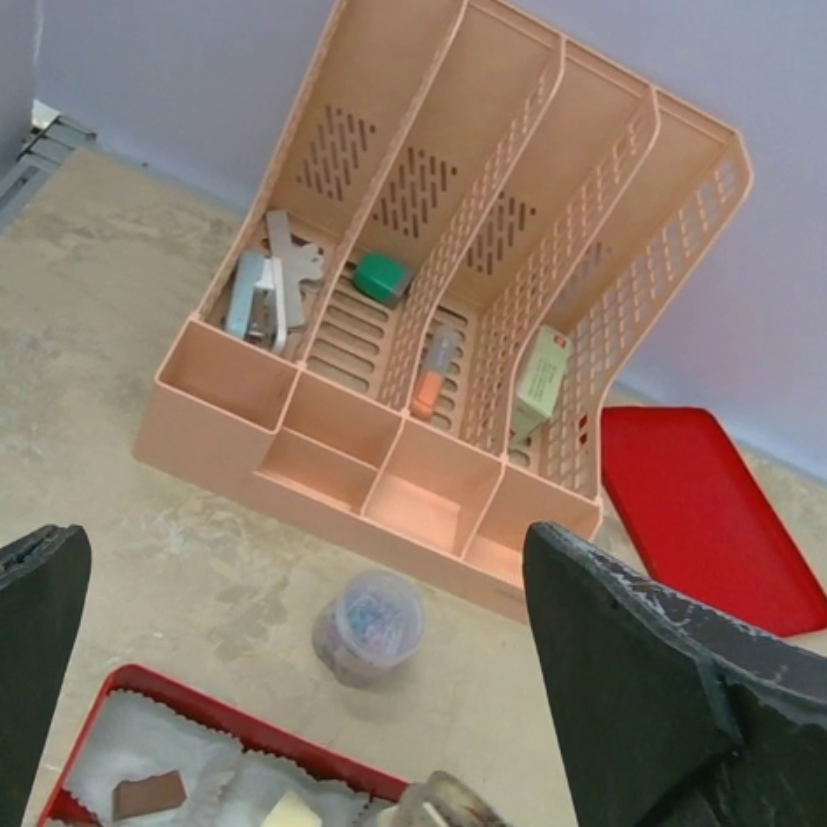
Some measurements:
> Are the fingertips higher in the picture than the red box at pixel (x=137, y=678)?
yes
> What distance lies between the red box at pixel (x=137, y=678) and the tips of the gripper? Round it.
30 cm
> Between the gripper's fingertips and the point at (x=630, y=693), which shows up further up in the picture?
the gripper's fingertips
